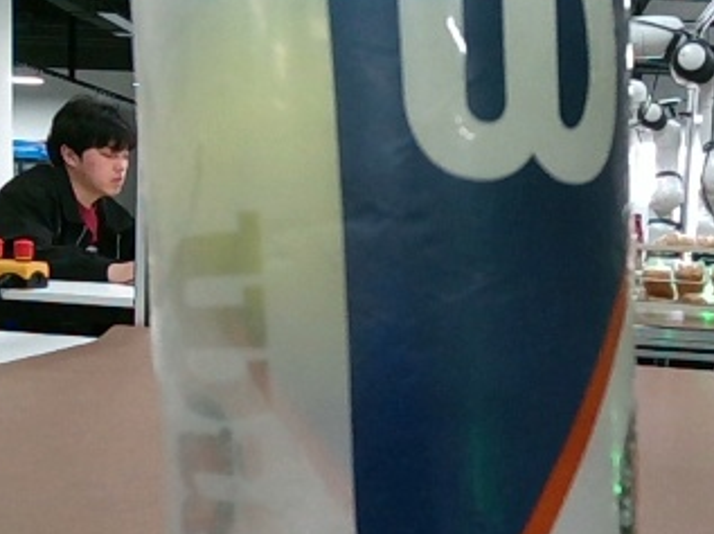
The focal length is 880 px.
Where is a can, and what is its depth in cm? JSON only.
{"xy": [390, 352], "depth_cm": 10.5}
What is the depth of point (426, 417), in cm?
10.7
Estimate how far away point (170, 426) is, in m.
0.118
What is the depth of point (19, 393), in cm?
77.1
